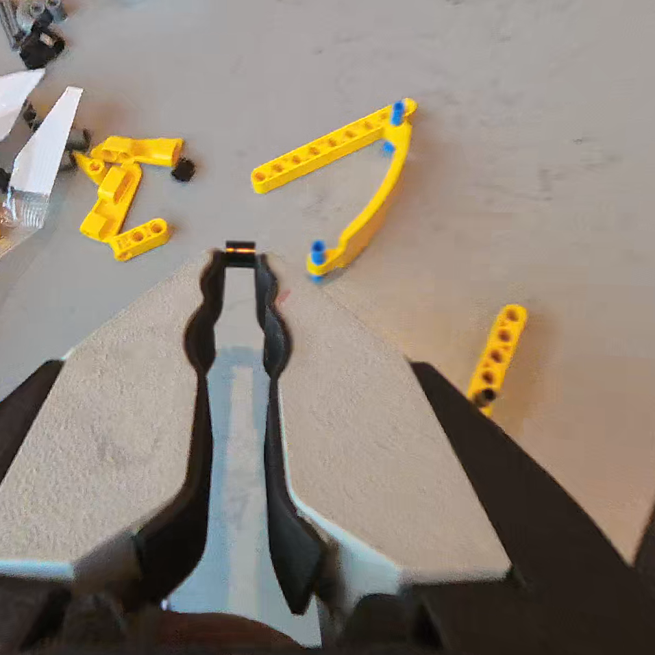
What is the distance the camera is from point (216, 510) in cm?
18.4

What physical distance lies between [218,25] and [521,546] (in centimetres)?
25.4

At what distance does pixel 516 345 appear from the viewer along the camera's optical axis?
0.675 ft

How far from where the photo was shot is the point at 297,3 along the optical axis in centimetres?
25.3

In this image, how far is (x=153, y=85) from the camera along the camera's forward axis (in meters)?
0.237

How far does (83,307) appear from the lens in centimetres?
20.4

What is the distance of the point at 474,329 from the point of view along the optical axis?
0.679ft

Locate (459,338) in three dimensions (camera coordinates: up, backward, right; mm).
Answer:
(-3, -206, 44)

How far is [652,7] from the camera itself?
0.829 ft

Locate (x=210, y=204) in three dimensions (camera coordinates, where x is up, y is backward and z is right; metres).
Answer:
(0.051, -0.219, -0.049)

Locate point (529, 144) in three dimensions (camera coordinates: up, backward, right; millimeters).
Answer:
(73, -231, 77)

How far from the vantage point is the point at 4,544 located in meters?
0.062

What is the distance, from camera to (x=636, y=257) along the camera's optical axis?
217 millimetres
